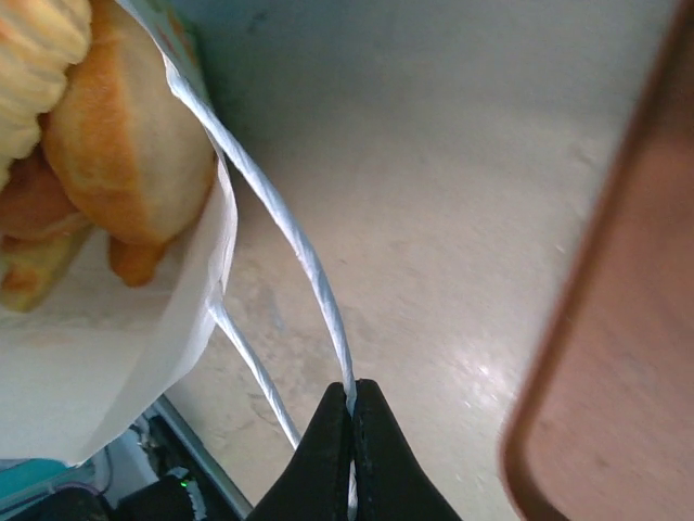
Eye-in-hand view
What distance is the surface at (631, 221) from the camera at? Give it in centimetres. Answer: around 14.7 centimetres
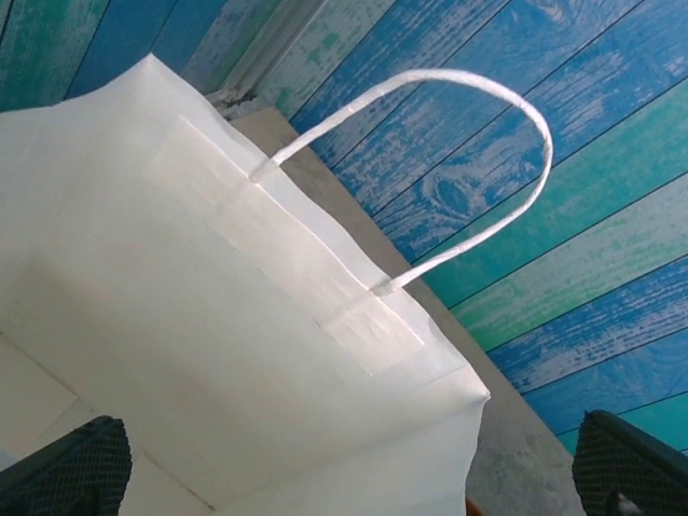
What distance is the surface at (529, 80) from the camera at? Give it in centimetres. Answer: around 58.7 centimetres
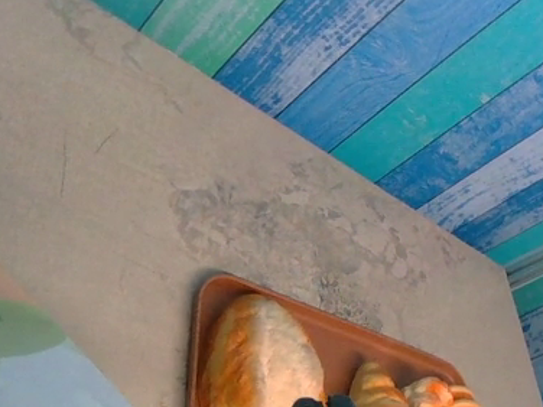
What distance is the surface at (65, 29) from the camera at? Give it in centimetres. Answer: around 52.4 centimetres
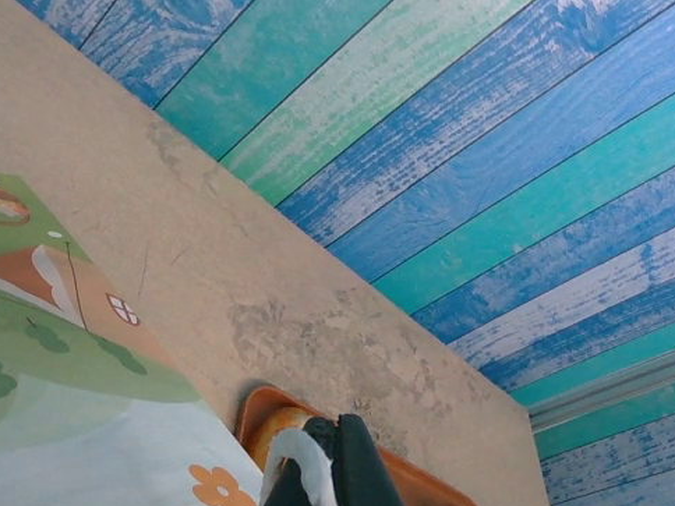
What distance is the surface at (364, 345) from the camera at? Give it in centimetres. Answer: around 68.0 centimetres
